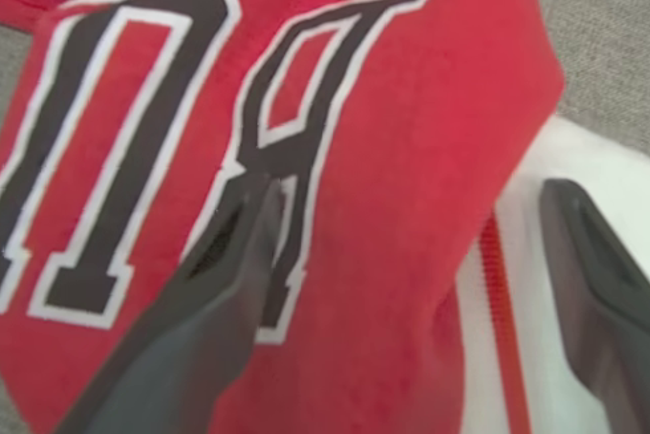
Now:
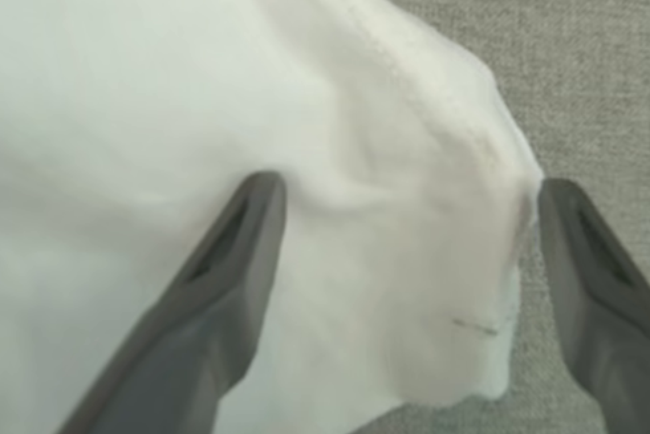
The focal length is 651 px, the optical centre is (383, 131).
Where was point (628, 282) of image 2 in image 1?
on the gripper
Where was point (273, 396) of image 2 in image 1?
out of view
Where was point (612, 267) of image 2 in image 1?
on the gripper
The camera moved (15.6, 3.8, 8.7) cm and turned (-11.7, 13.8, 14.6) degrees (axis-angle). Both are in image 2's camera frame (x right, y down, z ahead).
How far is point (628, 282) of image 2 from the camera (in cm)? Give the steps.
In image 1: it moves with the camera, so can't triangulate
Estimated depth ~ 8.3 cm
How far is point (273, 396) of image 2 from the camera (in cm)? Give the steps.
In image 1: out of view, so can't triangulate
Estimated depth ~ 10.7 cm
